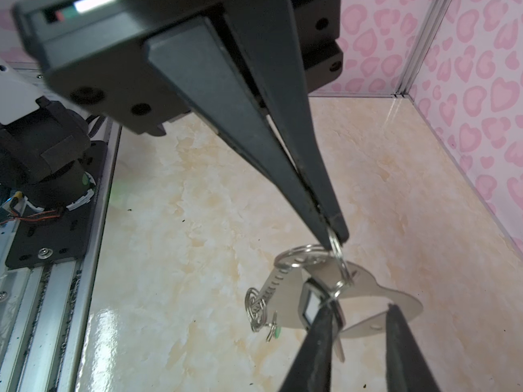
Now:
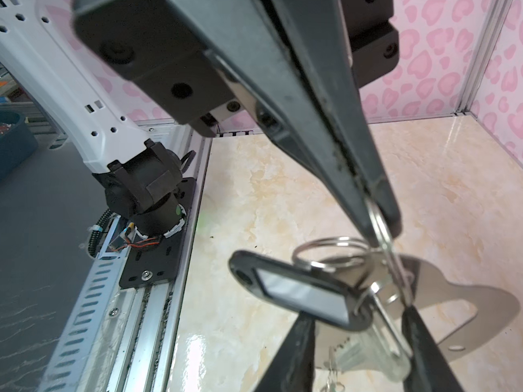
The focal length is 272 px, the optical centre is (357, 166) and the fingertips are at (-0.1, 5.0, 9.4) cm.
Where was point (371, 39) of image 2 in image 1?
[320, 59]
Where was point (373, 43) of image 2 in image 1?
[321, 63]
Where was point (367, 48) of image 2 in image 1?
[317, 66]
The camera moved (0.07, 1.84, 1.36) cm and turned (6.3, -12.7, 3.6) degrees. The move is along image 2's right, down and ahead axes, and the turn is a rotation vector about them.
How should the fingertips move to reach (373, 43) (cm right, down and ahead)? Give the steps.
Same point in image 1: (321, 63)
Lens distortion: small
Corrected for the turn = (321, 63) rotated by (-6.3, 12.7, -3.6) degrees = (377, 97)
Disparity in y = 97 - 43 = 54 px
Pixels from centre = 97 - 166 = -69 px
Depth = (focal length * move down - pixels from centre * move ahead) / disparity = (272 * 1.84 - (-69) * 1.36) / 54 = (500.48 - (-93.84)) / 54 = 594.32 / 54 = 11.0 cm
Right of the camera ~ 0.6 cm
Down from the camera ~ -4.7 cm
From the fingertips = (right, down, depth) - fingertips = (0.6, -4.7, 11.0) - (-0.1, 5.0, 9.4) = (0.7, -9.7, 1.6) cm
Would closing now pinch that exact spot? no
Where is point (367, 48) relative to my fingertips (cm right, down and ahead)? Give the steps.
Same point in image 1: (317, 66)
Lens distortion: small
Corrected for the turn = (317, 66) rotated by (-6.3, 12.7, -3.6) degrees = (373, 100)
Disparity in y = 100 - 48 = 52 px
Pixels from centre = 100 - 166 = -66 px
Depth = (focal length * move down - pixels from centre * move ahead) / disparity = (272 * 1.84 - (-66) * 1.36) / 52 = (500.48 - (-89.76)) / 52 = 590.24 / 52 = 11.4 cm
Right of the camera ~ 0.4 cm
Down from the camera ~ -4.6 cm
From the fingertips = (right, down, depth) - fingertips = (0.4, -4.6, 11.4) - (-0.1, 5.0, 9.4) = (0.5, -9.6, 2.0) cm
Would closing now pinch that exact spot? no
